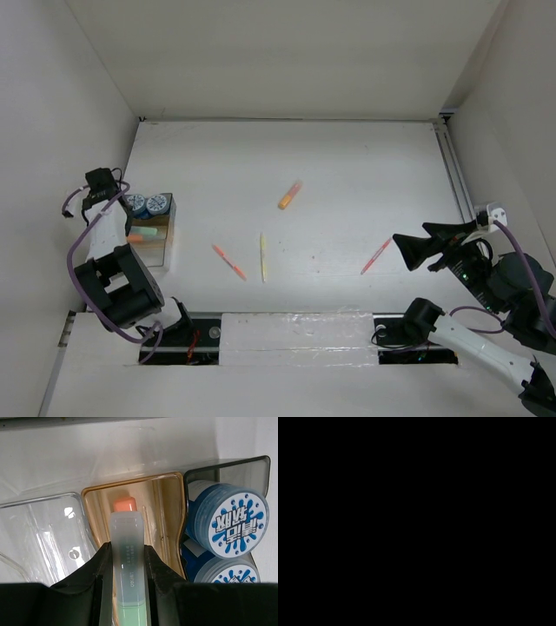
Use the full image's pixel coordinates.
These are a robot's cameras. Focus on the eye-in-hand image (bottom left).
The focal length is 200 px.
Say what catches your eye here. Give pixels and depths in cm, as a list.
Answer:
- green-grey highlighter [126, 534]: 13.9 cm
- tray [91, 518]: 21.9 cm
- orange-capped highlighter [124, 505]: 20.5 cm

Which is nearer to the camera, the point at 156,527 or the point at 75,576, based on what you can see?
the point at 75,576

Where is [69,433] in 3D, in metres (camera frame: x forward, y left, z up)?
(0.195, 0.068, 0.086)

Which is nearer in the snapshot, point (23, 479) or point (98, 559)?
point (98, 559)

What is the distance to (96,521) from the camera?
22.2 centimetres

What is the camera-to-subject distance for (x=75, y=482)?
209mm

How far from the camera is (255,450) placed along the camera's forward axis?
231 mm

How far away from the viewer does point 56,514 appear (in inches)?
8.50

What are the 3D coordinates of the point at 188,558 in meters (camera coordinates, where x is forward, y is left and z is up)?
(0.215, -0.054, -0.040)

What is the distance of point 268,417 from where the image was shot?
22.3 centimetres

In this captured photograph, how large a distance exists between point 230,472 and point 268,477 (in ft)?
0.174

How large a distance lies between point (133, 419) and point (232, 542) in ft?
0.498

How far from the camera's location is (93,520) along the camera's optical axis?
22.2cm

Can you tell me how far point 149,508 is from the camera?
22.5 centimetres

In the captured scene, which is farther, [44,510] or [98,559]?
[44,510]

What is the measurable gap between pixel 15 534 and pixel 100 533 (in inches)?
3.64

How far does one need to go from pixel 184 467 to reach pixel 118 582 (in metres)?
0.145

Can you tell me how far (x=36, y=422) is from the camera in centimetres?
19.1
